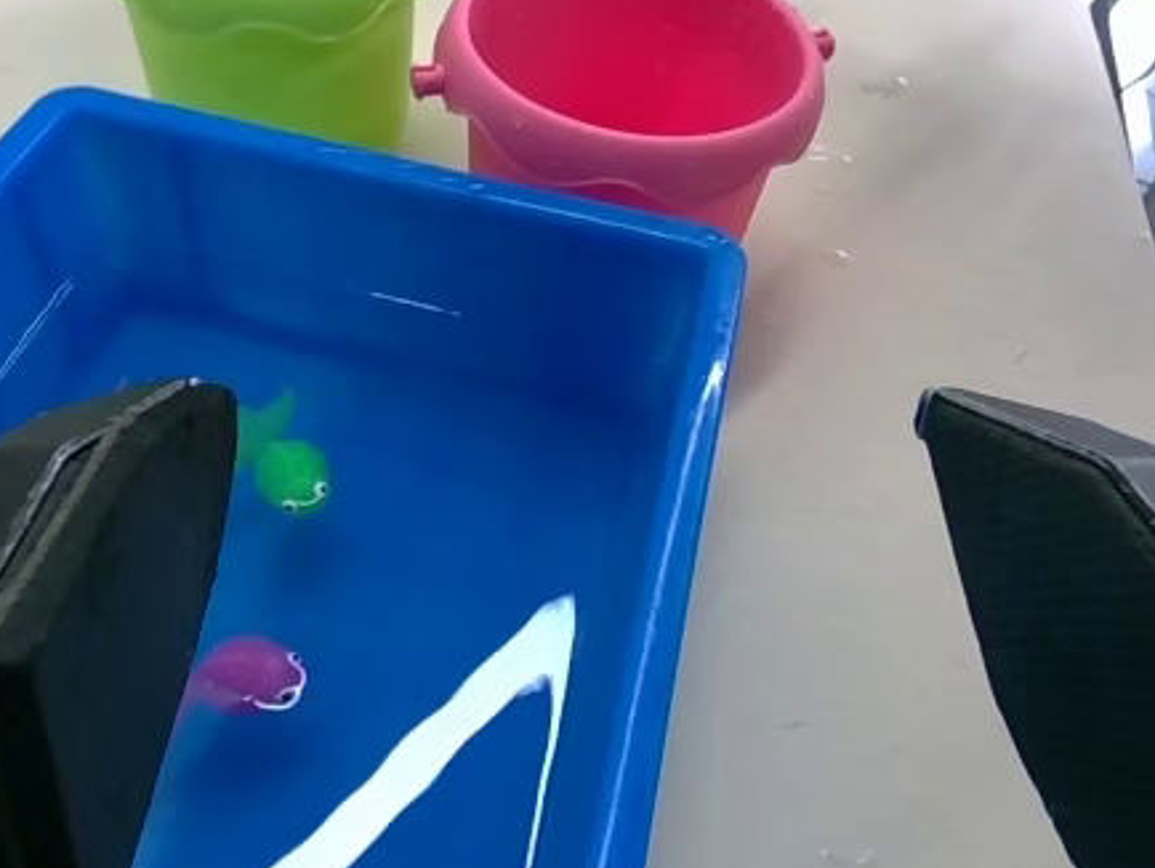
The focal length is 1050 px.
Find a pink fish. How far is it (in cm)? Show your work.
Position in the image: (248, 674)
Opposite edges: (243, 637), (243, 712)
Size in the image = 712 - 637 = 75 px
Physical size ≈ 1.6 cm
Depth = focal length · physical size / size in the image = 1050 · 1.6 / 75 = 22.4 cm
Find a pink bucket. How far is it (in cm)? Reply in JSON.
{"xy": [621, 73], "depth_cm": 35.3}
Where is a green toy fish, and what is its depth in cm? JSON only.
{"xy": [288, 472], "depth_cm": 26.4}
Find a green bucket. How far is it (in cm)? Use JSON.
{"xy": [288, 9], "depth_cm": 28.9}
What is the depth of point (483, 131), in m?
0.294
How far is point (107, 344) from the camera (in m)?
0.297
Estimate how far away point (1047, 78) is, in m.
0.491
